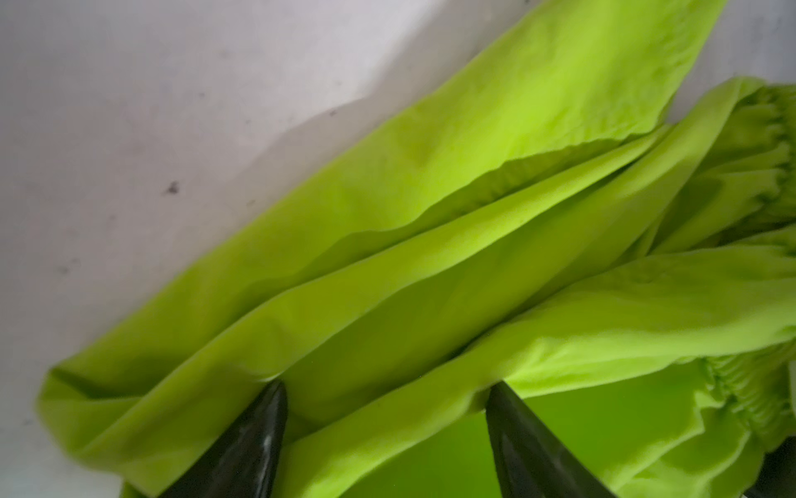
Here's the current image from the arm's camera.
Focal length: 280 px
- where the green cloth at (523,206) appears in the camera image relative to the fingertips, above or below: above
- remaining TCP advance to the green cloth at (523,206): 2.7 centimetres
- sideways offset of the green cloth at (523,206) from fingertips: right: 4.7 centimetres
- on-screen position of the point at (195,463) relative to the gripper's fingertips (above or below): below
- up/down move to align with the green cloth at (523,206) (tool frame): up: 5.5 centimetres
